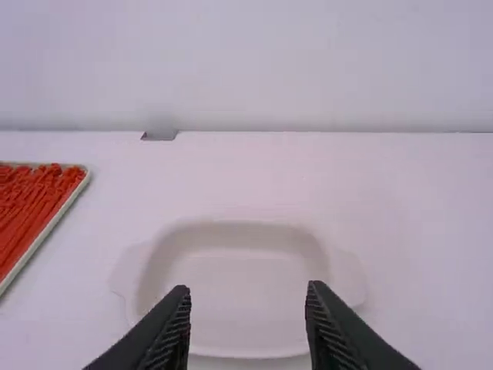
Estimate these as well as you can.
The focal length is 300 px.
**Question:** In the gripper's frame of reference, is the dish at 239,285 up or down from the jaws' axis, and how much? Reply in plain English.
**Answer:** Move 6.3 in down.

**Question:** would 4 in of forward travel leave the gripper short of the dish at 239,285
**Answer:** Yes.

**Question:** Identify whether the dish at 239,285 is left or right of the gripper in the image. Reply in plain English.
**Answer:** Left, I think.

